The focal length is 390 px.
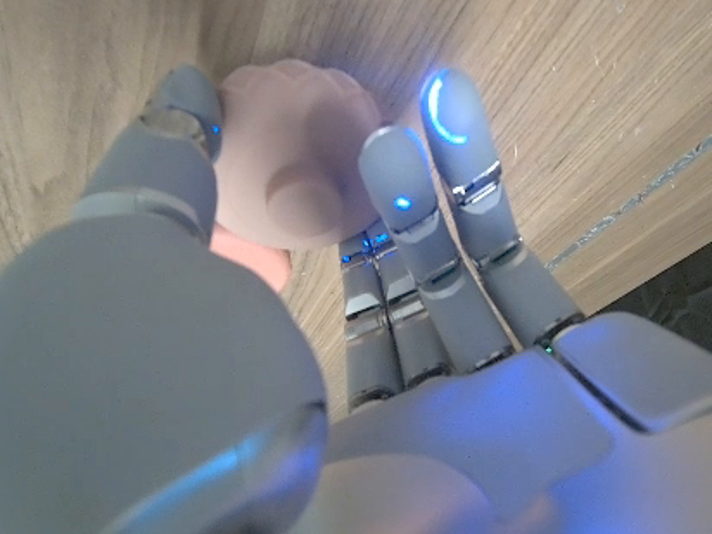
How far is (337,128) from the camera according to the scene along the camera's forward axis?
0.13 meters

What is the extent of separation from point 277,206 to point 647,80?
25.1 centimetres

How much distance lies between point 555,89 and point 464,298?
18.0 centimetres

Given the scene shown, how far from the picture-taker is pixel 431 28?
0.18 meters

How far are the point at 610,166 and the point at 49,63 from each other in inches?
13.56

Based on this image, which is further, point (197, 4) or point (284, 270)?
point (284, 270)

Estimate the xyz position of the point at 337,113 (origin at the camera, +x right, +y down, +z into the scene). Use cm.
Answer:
(-0.5, -4.5, 13.0)

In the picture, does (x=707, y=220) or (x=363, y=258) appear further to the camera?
(x=707, y=220)

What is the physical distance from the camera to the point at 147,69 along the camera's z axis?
18.3 cm

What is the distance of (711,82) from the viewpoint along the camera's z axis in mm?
237

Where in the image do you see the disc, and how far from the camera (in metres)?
(291,175), 0.128 metres

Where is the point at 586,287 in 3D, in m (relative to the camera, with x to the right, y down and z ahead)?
(0.326, 0.027, 0.498)

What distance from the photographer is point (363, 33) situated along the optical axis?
18.2 cm

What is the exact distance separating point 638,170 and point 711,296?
0.31 m

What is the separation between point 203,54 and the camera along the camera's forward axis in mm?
180

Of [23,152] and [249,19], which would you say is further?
[23,152]

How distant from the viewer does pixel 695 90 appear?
24.0 cm

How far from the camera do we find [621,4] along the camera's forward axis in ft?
0.61
